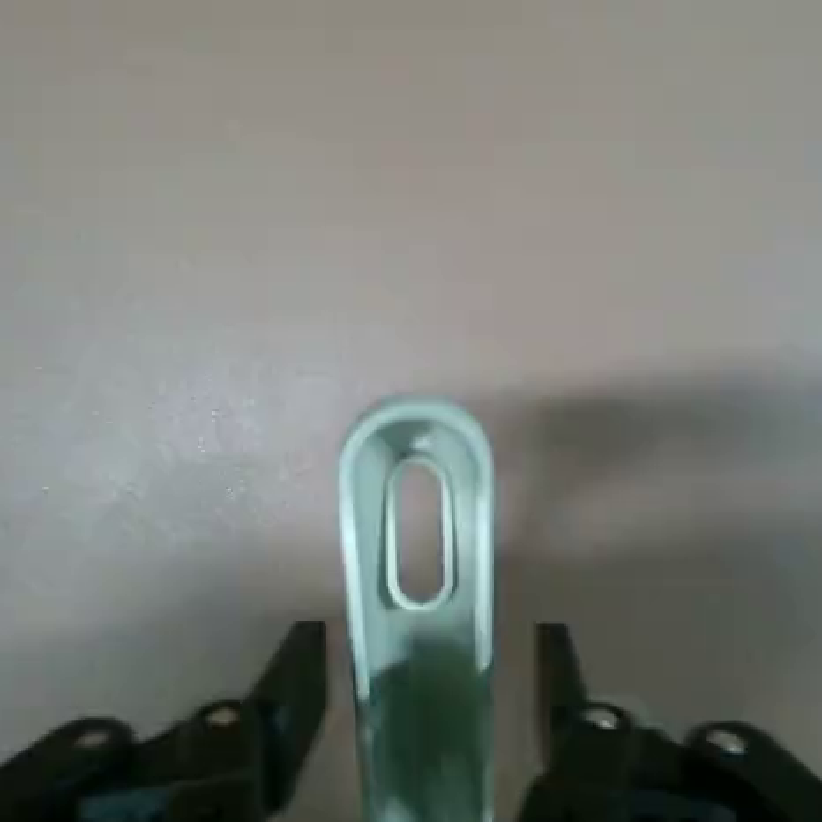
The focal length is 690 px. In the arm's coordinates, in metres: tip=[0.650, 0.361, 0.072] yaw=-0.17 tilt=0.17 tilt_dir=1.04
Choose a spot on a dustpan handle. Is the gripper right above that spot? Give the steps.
Dustpan handle: pixel (417, 563)
Where the gripper would land: (432, 654)
Gap right in the image ≈ -0.006 m
Gap up in the image ≈ 0.010 m
Image right, in the arm's axes = (cos(yaw), sin(yaw)) = (cos(-0.17), sin(-0.17)) = (0.986, -0.169)
Image up, in the arm's axes = (-sin(yaw), cos(yaw)) = (0.169, 0.986)
Move = gap right × image right + gap up × image up = -0.006 × (0.986, -0.169) + 0.010 × (0.169, 0.986) = (-0.004, 0.011) m
Target = tip + move = (0.650, 0.361) + (-0.004, 0.011) = (0.646, 0.372) m
Distance to move = √((-0.004)² + 0.011²) = 0.012 m
Lined up (within 0.02 m)? 0.012 < 0.02, so yes
